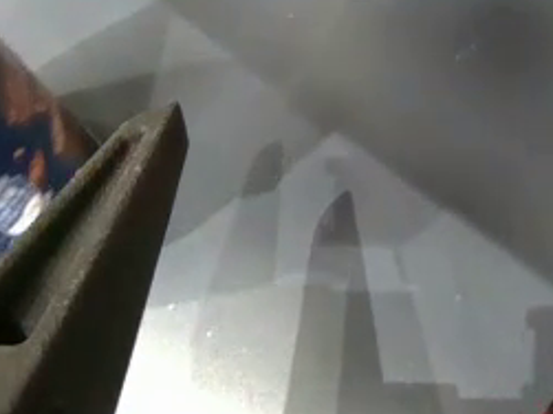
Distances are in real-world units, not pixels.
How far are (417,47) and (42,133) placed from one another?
114mm

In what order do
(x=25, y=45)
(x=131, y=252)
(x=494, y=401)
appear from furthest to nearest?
1. (x=25, y=45)
2. (x=494, y=401)
3. (x=131, y=252)

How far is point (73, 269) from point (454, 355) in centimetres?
12.6

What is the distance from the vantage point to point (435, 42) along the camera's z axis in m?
0.23

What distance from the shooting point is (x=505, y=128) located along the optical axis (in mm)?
212

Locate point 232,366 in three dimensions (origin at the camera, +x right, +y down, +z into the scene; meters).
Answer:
(-0.010, 0.041, 0.197)

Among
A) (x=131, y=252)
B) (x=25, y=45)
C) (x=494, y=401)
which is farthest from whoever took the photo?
(x=25, y=45)

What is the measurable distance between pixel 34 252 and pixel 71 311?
0.01m

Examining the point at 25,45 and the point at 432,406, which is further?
the point at 25,45

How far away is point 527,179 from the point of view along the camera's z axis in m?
0.20

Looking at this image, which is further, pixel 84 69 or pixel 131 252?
pixel 84 69

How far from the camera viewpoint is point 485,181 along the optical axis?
0.21 meters

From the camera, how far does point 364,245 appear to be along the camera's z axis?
0.20 m

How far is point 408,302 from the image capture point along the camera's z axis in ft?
0.65

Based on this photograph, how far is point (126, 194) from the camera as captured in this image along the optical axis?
10.1 cm

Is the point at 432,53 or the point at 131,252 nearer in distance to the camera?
the point at 131,252

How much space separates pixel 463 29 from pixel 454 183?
5.5 centimetres

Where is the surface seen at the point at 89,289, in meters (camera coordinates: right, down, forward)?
(-0.021, 0.009, 0.089)

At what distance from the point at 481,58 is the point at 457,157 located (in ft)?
0.12

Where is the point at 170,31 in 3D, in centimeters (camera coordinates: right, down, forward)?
(-3.4, -5.8, 24.5)

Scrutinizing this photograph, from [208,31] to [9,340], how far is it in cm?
17.3

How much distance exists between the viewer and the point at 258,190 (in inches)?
8.56

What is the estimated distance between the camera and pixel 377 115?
0.722 feet
